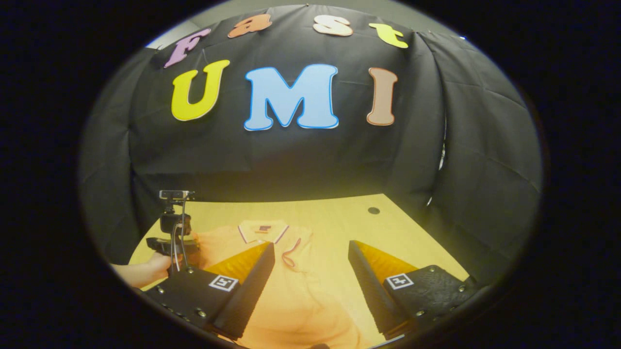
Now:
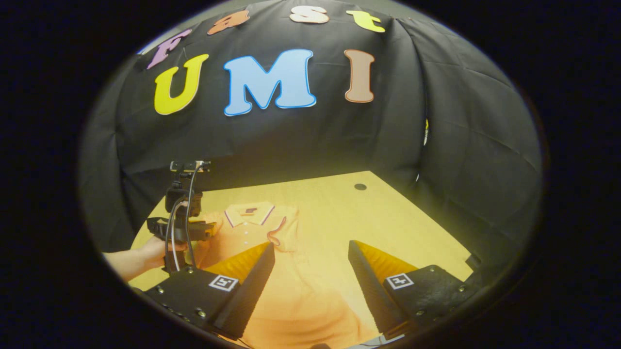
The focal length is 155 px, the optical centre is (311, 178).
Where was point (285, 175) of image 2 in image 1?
[301, 194]
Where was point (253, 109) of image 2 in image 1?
[274, 126]
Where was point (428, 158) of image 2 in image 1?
[442, 183]
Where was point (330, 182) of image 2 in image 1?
[345, 204]
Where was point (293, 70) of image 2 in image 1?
[317, 87]
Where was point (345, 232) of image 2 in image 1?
hidden
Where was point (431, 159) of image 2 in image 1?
[444, 184]
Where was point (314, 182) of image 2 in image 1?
[328, 203]
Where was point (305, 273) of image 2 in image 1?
[315, 294]
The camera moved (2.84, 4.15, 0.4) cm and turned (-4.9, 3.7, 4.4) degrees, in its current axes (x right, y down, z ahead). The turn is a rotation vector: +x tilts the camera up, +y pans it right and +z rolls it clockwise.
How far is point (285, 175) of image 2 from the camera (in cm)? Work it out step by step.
Same point in image 1: (301, 194)
Lens distortion: small
Without the rotation = (301, 194) rotated by (4.9, -3.7, -4.4) degrees = (292, 182)
Parallax in x = 292 − 285 = 7 px, too small to triangulate
Depth ≈ 66.5 cm
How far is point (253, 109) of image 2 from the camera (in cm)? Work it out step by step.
Same point in image 1: (274, 126)
Lens distortion: too large to triangulate
Depth ≈ 49.6 cm
